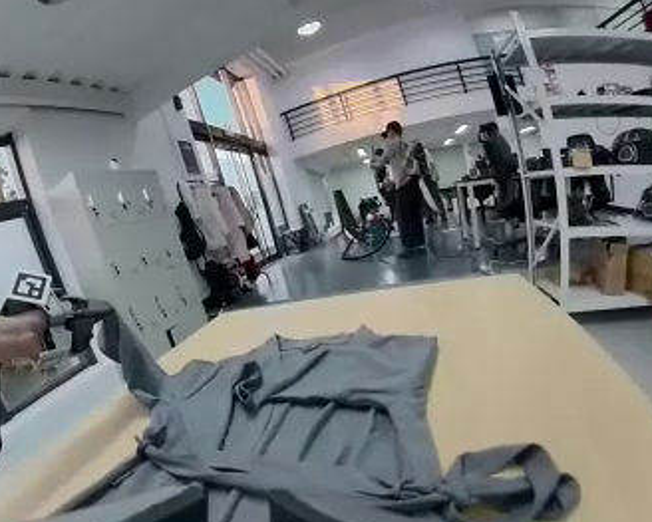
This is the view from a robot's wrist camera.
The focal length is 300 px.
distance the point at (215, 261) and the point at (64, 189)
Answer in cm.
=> ~187 cm.
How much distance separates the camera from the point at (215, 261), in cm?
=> ~335 cm.
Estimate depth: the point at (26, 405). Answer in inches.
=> ~52 in.
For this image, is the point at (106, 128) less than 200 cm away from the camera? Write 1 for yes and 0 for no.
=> 0
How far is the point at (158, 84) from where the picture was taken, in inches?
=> ~106 in.
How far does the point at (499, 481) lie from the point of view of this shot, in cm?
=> ~21 cm.
